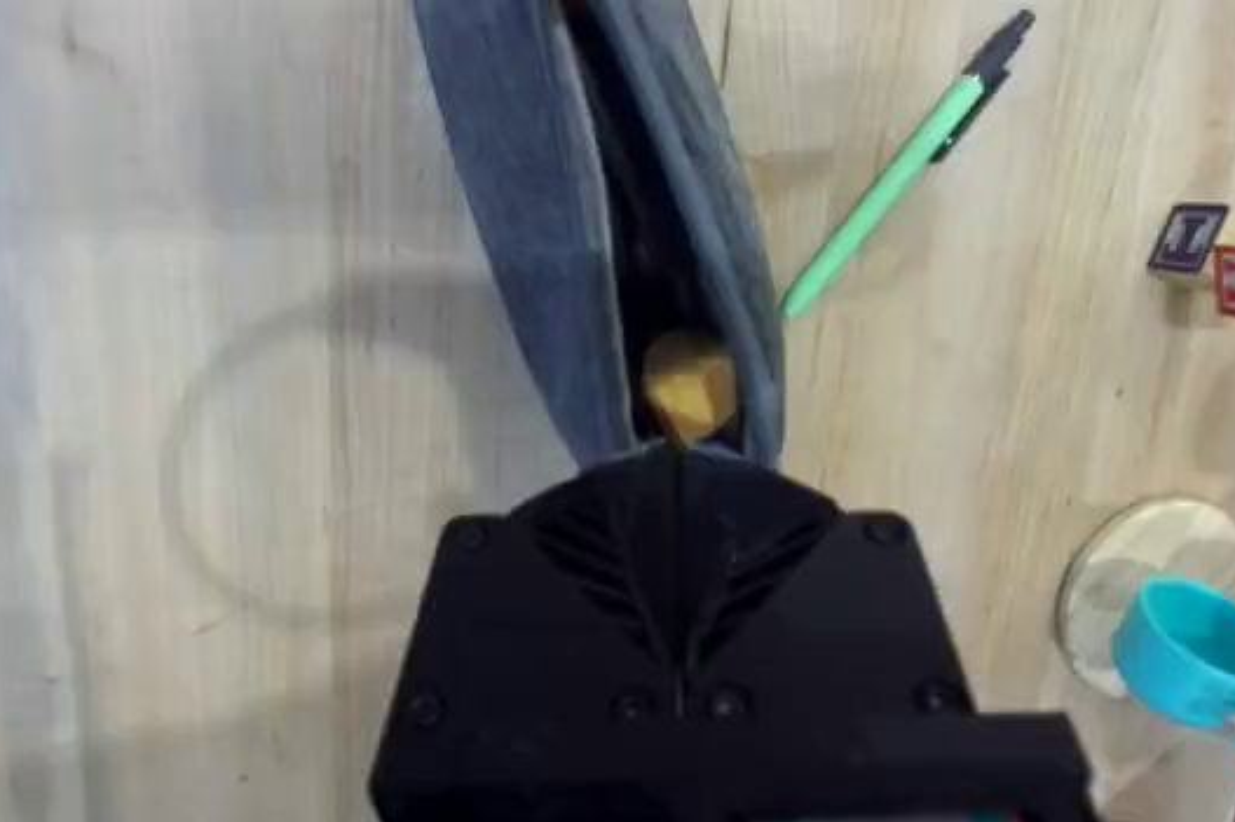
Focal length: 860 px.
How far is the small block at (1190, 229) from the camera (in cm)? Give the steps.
Physical size ≈ 2.9 cm
Edge pixels: (1170, 270), (1204, 203)
Size in the image = √((1204 − 1170)² + (270 − 203)²) = 75 px
Depth = focal length × physical size / size in the image = 860 × 2.9 / 75 = 33.3 cm
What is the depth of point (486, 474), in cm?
32.7
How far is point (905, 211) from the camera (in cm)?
33.8
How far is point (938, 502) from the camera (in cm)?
37.2
